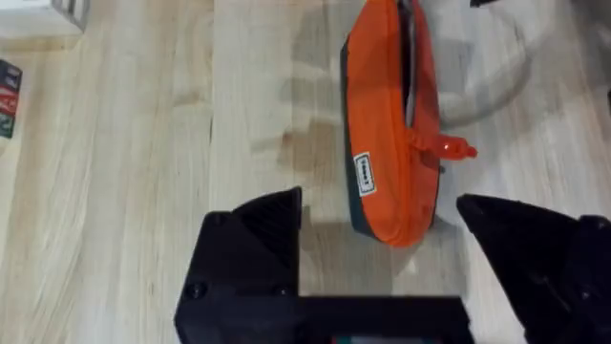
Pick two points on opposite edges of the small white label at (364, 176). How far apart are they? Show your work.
Actual span ≈ 3.7 cm
Edges: (360, 152), (367, 194)
Span in pixels = √((367 - 360)² + (194 - 152)²) = 43 px
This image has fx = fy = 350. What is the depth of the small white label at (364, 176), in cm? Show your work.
Distance = focal length · actual span / span in pixels = 350 · 3.7 / 43 = 30.1 cm
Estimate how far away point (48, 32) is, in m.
0.430
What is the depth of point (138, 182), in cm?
37.9
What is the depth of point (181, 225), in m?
0.363
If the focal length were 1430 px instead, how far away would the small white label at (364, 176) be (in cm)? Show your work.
Distance = focal length · actual span / span in pixels = 1430 · 3.7 / 43 = 123.0 cm
